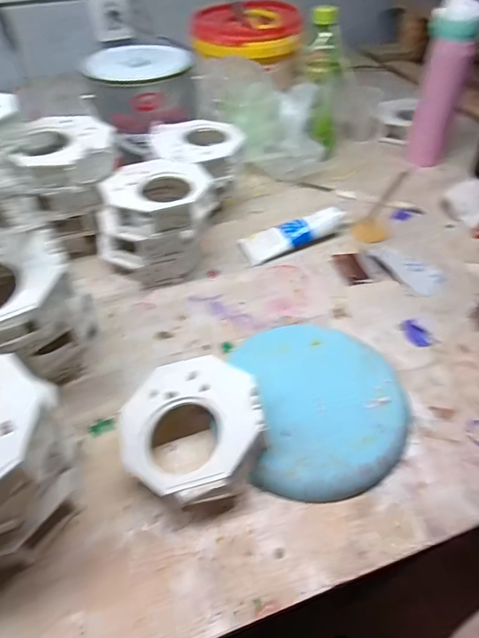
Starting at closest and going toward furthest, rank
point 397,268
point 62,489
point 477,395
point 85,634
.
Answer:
1. point 85,634
2. point 62,489
3. point 477,395
4. point 397,268

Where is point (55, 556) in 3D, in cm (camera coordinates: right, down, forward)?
(-14.0, 18.2, 32.9)

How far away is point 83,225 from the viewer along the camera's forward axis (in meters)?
0.547

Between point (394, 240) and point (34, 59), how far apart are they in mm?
1034

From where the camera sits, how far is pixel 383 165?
761 mm

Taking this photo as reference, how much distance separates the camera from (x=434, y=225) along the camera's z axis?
2.003 feet

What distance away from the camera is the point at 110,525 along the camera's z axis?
0.341 metres

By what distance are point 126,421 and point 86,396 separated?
0.080 meters

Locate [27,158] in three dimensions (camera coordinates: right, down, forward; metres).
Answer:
(-0.231, -0.175, 0.477)

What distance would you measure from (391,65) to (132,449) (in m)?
1.125

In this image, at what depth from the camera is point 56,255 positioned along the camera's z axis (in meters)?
0.358

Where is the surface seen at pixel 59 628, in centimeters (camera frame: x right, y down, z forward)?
(-12.4, 21.5, 29.7)

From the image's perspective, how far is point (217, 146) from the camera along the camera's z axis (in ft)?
1.873

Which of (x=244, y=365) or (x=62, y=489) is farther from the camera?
(x=244, y=365)

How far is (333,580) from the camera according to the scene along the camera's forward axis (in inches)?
12.01

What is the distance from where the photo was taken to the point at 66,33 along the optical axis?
107.1 cm

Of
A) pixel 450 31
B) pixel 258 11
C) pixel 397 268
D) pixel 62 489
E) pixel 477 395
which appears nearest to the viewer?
pixel 62 489

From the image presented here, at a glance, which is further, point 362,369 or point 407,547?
point 362,369

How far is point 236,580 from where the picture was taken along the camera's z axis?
31.0 centimetres

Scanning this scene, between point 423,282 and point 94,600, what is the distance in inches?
18.31

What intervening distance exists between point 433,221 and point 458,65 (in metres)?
0.233

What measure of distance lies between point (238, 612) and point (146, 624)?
6.3cm

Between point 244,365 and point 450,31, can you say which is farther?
point 450,31
